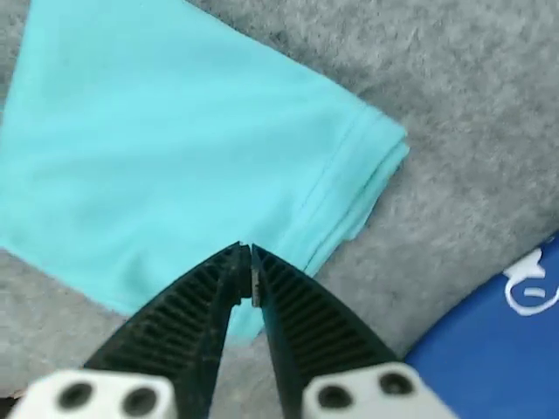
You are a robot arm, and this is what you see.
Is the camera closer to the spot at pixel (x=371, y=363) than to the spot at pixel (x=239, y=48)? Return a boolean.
True
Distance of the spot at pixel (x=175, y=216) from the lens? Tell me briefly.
Maybe 8.4 inches.
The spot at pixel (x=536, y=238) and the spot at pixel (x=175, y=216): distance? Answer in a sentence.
That's roughly 7.9 inches.
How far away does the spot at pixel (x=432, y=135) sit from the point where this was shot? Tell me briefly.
About 7.8 inches.
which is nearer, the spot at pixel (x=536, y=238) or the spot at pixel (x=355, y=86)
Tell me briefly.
Looks like the spot at pixel (x=355, y=86).
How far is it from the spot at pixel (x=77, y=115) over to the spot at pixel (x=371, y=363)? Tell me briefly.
Somewhere around 7.0 inches.
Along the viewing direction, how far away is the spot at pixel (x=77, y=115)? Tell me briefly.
Roughly 7.6 inches.
